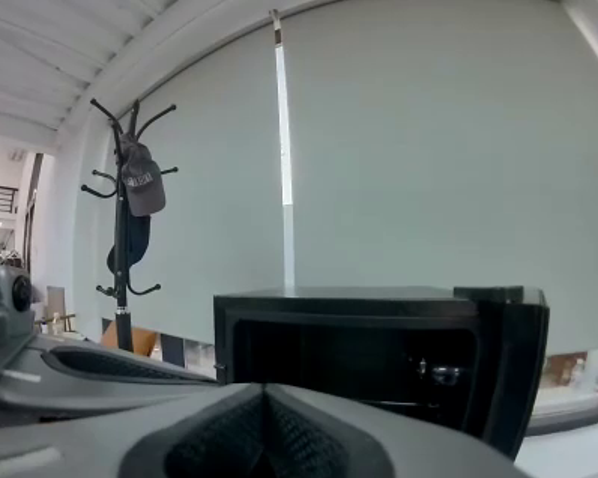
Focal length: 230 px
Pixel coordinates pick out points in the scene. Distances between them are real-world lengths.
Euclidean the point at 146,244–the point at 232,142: 65.5 cm
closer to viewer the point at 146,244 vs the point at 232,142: the point at 146,244
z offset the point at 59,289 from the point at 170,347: 25.5 cm
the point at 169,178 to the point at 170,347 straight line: 101.6 cm
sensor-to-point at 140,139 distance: 136.7 cm
